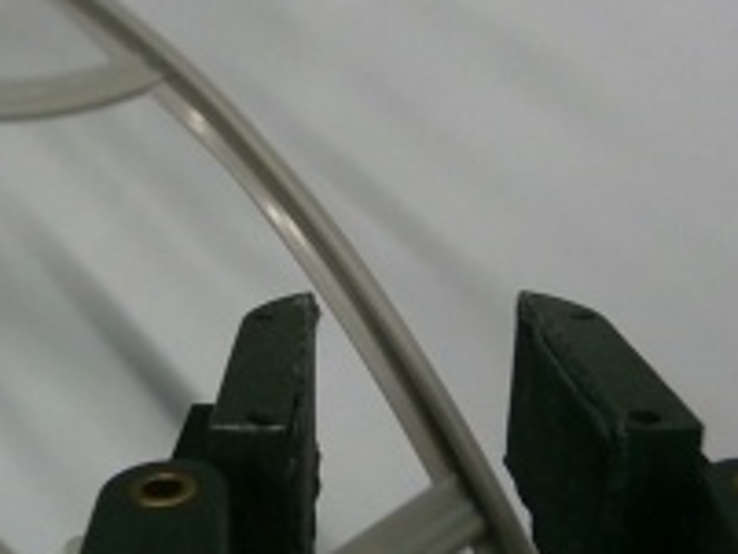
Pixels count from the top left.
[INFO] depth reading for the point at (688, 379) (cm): 23
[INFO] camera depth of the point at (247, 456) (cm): 7
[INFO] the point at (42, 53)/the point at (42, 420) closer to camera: point at (42, 420)
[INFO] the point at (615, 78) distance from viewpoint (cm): 30
